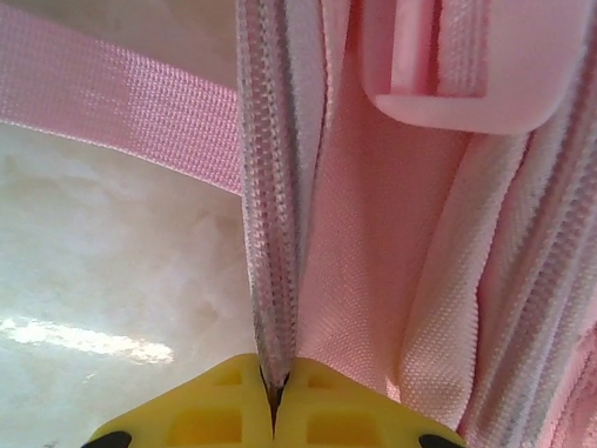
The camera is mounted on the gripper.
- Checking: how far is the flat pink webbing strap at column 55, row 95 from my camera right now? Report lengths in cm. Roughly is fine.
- 12 cm.
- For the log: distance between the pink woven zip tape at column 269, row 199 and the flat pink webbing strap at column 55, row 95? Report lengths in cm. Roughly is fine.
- 8 cm.
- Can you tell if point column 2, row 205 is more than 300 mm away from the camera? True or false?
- False.
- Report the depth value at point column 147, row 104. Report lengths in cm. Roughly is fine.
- 14 cm.
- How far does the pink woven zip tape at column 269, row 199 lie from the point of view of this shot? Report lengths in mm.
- 78 mm.
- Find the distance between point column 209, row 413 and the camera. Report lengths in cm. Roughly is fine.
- 7 cm.
